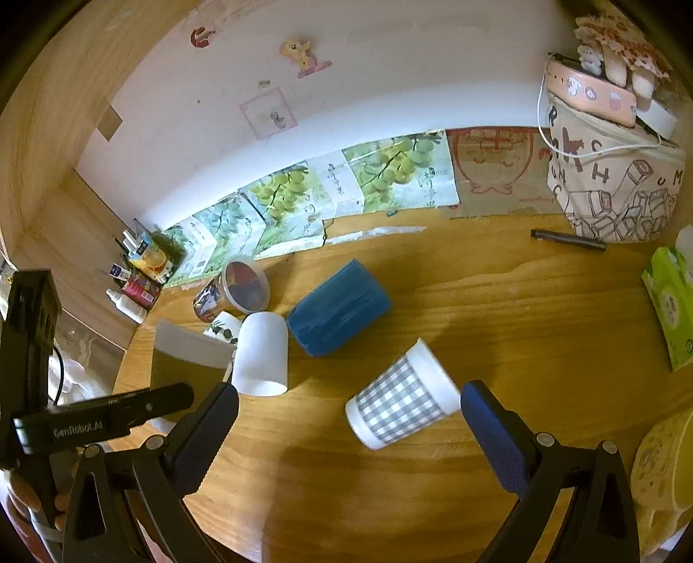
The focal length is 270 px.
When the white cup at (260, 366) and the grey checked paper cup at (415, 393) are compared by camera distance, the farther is the white cup.
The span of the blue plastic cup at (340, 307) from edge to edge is 2.5 inches.
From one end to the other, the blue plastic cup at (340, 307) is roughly 4.0 inches.
